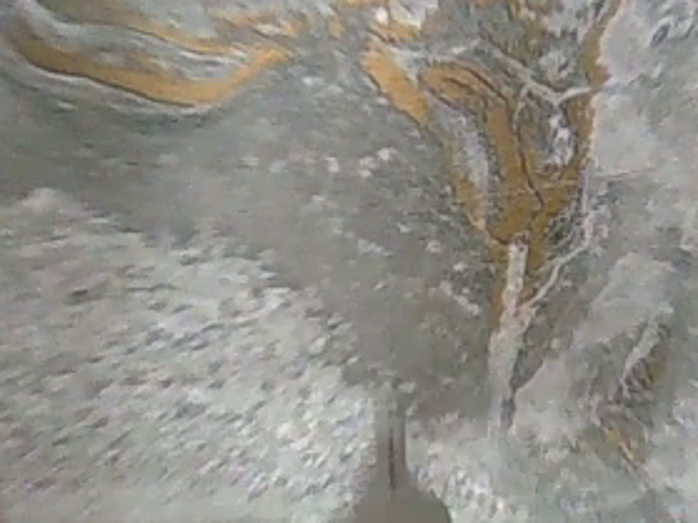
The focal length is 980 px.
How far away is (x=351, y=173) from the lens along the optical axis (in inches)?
4.52

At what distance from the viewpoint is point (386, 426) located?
4.76 inches

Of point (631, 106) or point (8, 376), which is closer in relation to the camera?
point (631, 106)

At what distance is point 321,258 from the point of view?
11.8 cm

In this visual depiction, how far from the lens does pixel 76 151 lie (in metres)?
0.121

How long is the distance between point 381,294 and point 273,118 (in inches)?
0.96

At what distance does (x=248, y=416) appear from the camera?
0.124 m

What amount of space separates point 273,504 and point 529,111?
0.059 m

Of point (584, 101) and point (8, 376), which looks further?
point (8, 376)

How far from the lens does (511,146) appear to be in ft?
0.363

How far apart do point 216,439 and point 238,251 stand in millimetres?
25

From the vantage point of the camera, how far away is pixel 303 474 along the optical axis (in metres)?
0.125

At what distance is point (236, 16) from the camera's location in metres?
0.114

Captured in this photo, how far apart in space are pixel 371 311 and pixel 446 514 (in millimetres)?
28

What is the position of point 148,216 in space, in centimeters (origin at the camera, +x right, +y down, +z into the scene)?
(-2.5, -0.6, 12.1)

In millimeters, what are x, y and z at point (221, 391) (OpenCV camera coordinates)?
(-16, 17, 124)

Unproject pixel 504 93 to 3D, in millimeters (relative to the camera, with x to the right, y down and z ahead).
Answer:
(17, -19, 110)

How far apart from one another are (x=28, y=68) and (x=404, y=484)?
0.226ft

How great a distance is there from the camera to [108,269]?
0.406 ft

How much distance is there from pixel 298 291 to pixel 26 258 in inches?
1.42
